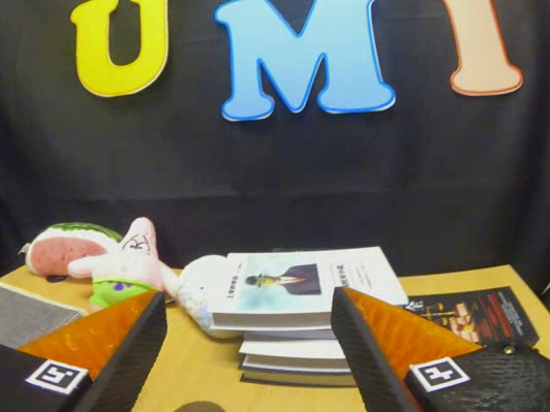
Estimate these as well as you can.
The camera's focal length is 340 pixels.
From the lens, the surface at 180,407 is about 37 centimeters away.
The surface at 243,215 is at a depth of 76 centimeters.
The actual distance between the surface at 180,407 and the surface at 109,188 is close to 63 centimeters.
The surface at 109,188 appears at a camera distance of 79 centimeters.
